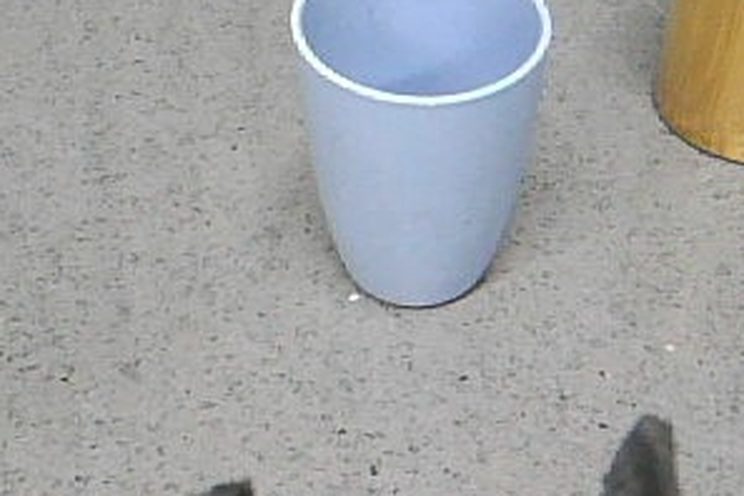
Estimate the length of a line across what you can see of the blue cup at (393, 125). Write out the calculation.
Real span ~ 6.8 cm
Edge pixels: (309, 125), (532, 125)
Apparent span = 532 - 309 = 223 px
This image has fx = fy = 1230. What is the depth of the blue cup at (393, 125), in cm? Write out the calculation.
Distance from the camera = focal length * real span / apparent span = 1230 * 6.8 / 223 = 37.5 cm
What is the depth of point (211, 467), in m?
0.388
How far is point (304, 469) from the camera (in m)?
0.388
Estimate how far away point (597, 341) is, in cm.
42.8
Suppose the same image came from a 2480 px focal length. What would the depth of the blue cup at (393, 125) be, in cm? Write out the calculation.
Distance from the camera = focal length * real span / apparent span = 2480 * 6.8 / 223 = 75.6 cm
